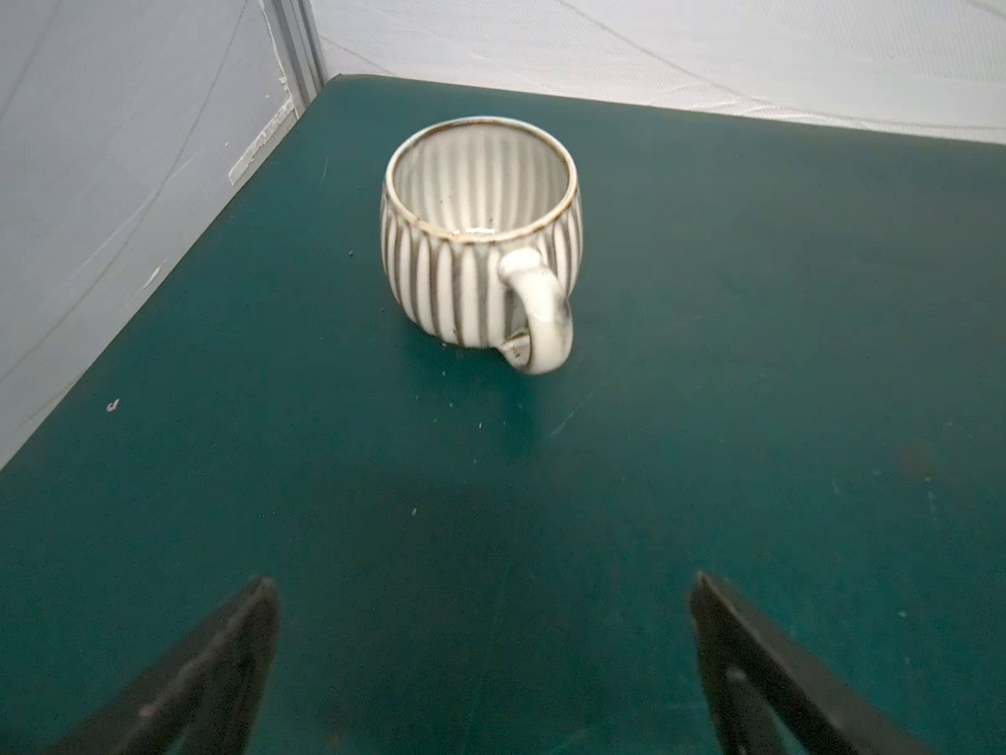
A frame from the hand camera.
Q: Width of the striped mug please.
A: about 8.9 cm
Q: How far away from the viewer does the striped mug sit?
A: about 16.6 cm
